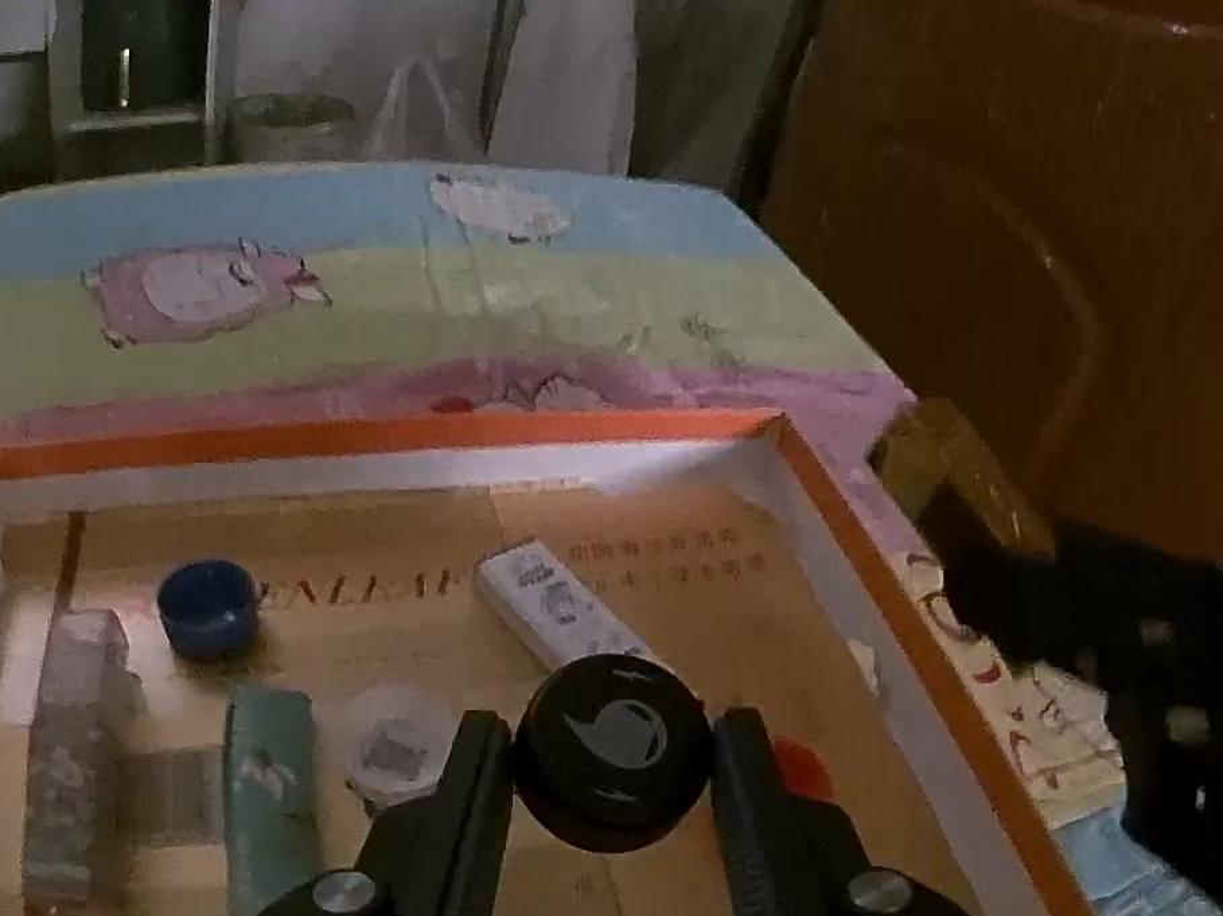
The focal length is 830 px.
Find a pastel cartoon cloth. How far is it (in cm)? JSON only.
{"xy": [303, 281], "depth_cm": 37.8}
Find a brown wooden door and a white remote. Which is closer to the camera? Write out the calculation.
Brown wooden door: pixel (1191, 26), depth ≈ 42.8 cm
White remote: pixel (561, 604), depth ≈ 24.1 cm
Comparison: 24.1 < 42.8
Closer to the camera: white remote
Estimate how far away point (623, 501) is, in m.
0.300
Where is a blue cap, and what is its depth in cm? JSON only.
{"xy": [209, 607], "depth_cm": 21.4}
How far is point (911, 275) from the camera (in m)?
0.815
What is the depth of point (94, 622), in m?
0.186
